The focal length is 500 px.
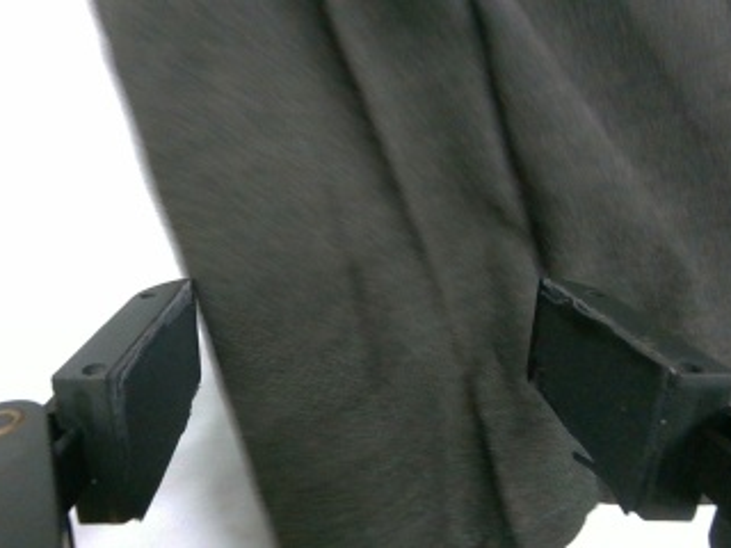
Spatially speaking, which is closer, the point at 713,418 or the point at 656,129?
the point at 713,418

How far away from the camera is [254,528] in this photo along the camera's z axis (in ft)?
0.381

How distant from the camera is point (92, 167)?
0.126 meters

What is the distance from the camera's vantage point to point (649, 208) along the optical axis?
5.74 inches

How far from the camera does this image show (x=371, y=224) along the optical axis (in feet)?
0.411

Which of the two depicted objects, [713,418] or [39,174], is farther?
[39,174]

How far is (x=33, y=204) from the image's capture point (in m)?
0.121

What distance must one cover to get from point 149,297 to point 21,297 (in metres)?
0.055

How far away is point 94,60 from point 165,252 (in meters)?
0.059

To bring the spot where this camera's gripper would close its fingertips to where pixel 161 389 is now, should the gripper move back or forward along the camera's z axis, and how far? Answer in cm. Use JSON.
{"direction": "back", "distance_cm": 3.6}

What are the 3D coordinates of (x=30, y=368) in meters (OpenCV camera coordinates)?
(-0.083, 0.023, 0.115)

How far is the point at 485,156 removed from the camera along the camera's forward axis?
13.5cm

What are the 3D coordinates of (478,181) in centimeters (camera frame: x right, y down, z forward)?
(3.0, -2.5, 13.6)

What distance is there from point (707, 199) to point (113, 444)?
0.168 meters

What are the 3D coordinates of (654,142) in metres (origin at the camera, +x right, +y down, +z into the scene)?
(0.085, -0.039, 0.152)

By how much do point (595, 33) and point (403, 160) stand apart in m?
0.071

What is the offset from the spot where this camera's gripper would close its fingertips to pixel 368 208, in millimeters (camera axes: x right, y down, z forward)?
(0, -24, 12)

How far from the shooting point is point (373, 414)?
0.120m

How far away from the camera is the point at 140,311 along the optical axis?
0.268 ft

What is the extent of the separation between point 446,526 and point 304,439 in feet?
0.144

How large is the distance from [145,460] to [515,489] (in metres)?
0.095

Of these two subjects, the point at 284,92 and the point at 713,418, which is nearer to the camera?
the point at 713,418

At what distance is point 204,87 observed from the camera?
11.2 cm

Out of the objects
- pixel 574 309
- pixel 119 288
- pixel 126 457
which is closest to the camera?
pixel 126 457

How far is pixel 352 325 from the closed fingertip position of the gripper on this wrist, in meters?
0.010

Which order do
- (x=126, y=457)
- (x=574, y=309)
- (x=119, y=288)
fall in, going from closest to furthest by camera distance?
(x=126, y=457) < (x=574, y=309) < (x=119, y=288)

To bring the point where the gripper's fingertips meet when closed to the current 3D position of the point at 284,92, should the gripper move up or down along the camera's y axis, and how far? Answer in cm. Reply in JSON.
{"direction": "up", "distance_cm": 5.2}
